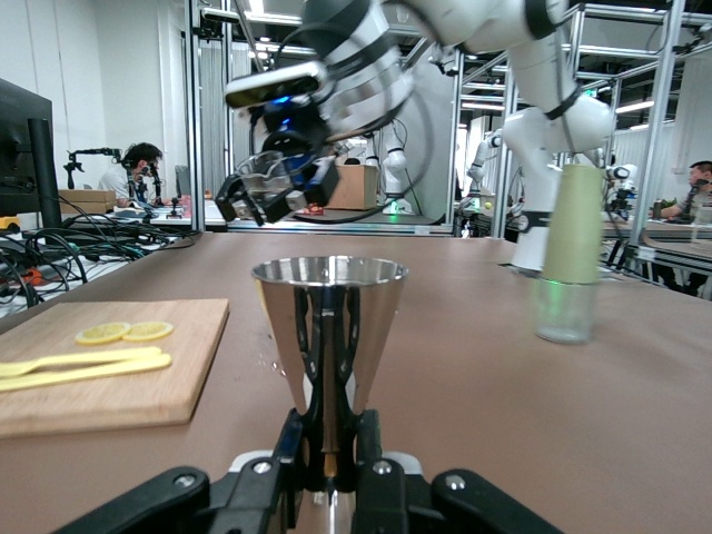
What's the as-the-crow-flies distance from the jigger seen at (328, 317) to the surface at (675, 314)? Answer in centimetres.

About 83.0 cm

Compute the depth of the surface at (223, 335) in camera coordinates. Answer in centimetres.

About 56.0 cm

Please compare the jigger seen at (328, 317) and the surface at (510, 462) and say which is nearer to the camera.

The jigger seen at (328, 317)

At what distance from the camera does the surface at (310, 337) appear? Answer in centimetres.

About 11.0 cm

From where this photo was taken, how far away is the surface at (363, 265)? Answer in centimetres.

About 15.1 cm

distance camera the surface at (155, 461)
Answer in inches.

About 12.1 in

